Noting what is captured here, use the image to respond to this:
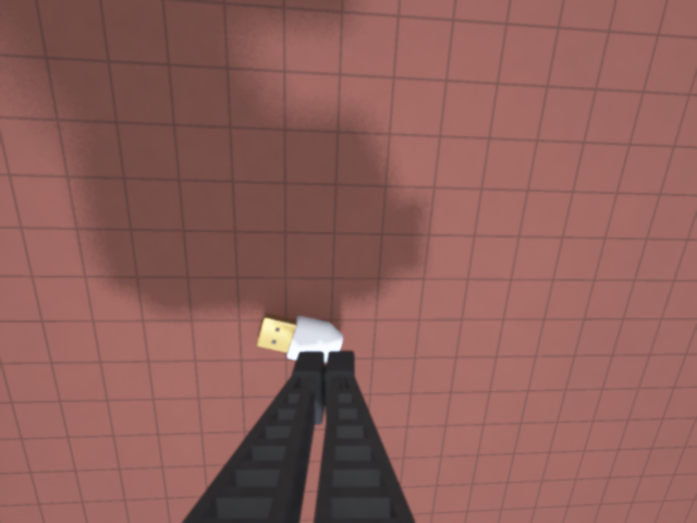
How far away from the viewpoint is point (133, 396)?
0.17 m

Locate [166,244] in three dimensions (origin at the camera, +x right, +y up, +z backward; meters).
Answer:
(-0.064, 0.006, -0.147)

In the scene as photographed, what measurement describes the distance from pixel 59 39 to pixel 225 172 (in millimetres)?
59

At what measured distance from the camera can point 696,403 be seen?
19.6 centimetres

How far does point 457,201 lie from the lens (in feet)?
0.50

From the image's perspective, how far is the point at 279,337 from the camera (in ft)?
0.51

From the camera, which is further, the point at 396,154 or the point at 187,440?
the point at 187,440

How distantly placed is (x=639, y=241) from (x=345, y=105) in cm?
12.6

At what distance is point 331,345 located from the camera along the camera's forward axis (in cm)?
15.8

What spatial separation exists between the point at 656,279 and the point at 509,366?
6.9cm

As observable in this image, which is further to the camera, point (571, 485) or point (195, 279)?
point (571, 485)

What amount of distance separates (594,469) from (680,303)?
0.09 m

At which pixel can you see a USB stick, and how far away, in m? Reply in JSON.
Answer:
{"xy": [298, 335], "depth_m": 0.154}

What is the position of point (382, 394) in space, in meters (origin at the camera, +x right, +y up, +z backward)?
(0.015, -0.056, -0.177)

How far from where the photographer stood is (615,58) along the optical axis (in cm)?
14.0

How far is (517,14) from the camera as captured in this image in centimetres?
13.3

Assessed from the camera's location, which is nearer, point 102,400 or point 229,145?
point 229,145

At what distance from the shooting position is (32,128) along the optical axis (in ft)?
0.43
